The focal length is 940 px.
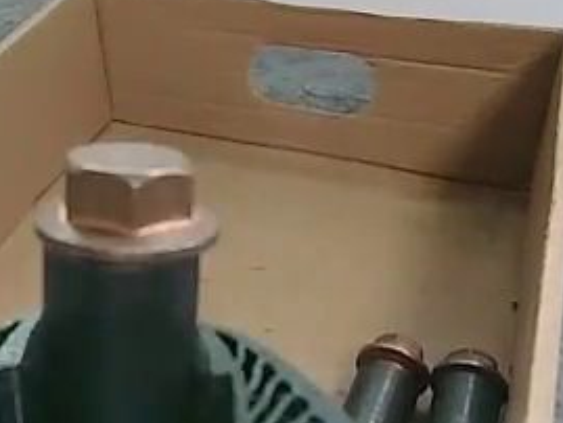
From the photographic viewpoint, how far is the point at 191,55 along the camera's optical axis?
1.199 ft

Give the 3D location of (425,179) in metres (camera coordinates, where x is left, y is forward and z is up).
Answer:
(-0.055, 0.362, 0.012)

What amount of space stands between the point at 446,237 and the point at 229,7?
0.381 feet

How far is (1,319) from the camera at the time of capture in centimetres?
29.9

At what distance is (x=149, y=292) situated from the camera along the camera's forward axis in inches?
4.13

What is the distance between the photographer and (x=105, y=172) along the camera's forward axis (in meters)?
0.10

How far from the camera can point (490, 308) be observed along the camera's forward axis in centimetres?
30.6

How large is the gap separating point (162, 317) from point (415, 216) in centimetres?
24.6

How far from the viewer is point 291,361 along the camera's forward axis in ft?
0.94

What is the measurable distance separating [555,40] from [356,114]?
0.08 m

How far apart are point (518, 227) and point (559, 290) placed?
4.90 inches

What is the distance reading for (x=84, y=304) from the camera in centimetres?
10.5

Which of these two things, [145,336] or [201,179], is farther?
[201,179]

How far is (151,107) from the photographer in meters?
0.39

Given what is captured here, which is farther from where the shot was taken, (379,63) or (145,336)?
(379,63)

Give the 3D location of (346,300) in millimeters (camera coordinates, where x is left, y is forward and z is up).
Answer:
(-21, 310, -29)

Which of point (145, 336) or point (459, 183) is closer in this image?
point (145, 336)

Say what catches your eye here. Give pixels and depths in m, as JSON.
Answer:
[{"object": "copper bolt", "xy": [130, 191], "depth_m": 0.103}, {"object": "dark sleeve", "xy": [118, 371], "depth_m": 0.108}]
